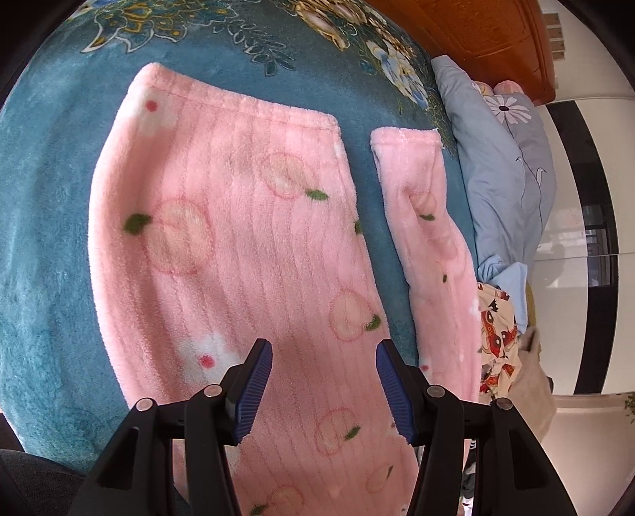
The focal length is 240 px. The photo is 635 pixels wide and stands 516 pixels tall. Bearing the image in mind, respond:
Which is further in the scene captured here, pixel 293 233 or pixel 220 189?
pixel 293 233

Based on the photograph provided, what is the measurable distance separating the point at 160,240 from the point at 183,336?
0.049 meters

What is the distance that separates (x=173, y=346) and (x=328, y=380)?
4.22 inches

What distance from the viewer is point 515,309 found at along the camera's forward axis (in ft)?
1.267

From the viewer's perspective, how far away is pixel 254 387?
0.085 m

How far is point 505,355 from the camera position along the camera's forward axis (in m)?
0.380

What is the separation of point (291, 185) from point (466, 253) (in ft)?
0.939

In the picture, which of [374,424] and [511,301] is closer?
[374,424]

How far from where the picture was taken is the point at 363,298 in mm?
189

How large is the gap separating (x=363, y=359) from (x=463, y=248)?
238mm

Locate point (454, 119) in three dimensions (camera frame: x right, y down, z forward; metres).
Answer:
(0.342, -0.410, 0.456)

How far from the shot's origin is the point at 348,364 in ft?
0.580

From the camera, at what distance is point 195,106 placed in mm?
103

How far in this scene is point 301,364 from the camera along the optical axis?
15.1 centimetres

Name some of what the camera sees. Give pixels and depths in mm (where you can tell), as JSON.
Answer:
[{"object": "pale blue floral pillow", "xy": [500, 167], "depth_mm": 408}, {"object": "pink fleece garment", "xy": [246, 237], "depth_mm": 131}, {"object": "orange wooden headboard", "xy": [476, 35]}, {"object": "cartoon-print cloth", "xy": [495, 337], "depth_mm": 350}, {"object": "teal floral bed blanket", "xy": [43, 222]}]

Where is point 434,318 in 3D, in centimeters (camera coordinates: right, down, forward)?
(13.5, 4.7, 26.5)

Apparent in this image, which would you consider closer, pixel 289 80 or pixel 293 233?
pixel 293 233

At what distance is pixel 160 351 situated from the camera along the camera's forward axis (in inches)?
3.70
